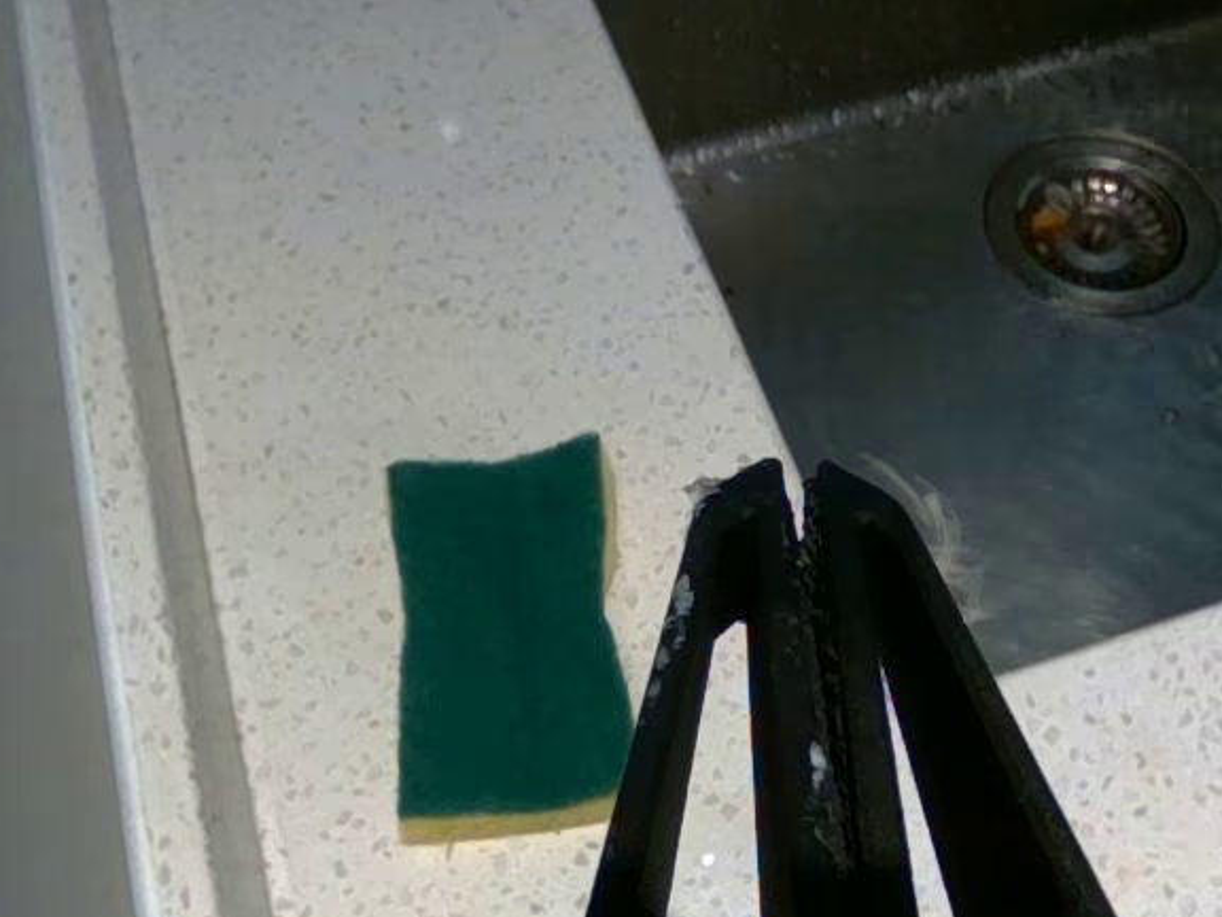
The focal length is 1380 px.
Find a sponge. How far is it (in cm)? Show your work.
Location: (505, 639)
Edge pixels: (402, 649), (611, 630)
Size in pixels = √((611 − 402)² + (649 − 630)²) = 210 px
True size ≈ 5.3 cm
Depth = focal length × true size ÷ size in pixels = 1380 × 5.3 ÷ 210 = 34.8 cm
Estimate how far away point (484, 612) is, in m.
0.343
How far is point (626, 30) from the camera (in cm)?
63.9
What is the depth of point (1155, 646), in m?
0.344
